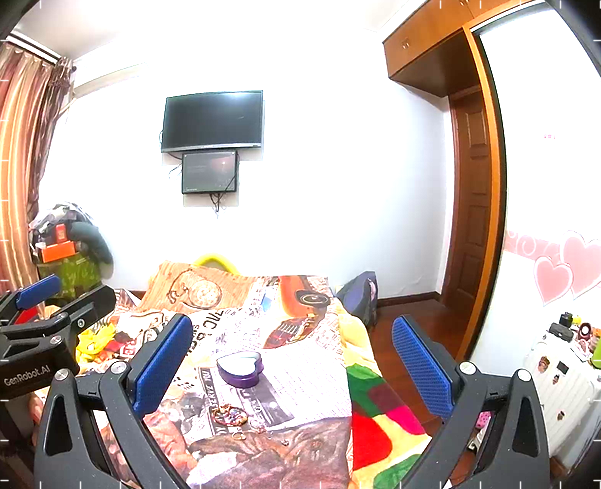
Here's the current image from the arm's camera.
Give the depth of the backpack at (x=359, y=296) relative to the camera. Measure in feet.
5.3
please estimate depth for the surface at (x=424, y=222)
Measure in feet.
6.3
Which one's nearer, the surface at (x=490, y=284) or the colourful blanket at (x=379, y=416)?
colourful blanket at (x=379, y=416)
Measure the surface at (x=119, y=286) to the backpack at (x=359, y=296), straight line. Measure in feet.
6.4
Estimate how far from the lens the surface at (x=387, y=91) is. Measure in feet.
5.3
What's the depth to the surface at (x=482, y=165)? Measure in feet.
4.7
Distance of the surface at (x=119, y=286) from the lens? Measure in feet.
5.1
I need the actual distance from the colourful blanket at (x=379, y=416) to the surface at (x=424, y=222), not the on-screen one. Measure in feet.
6.4
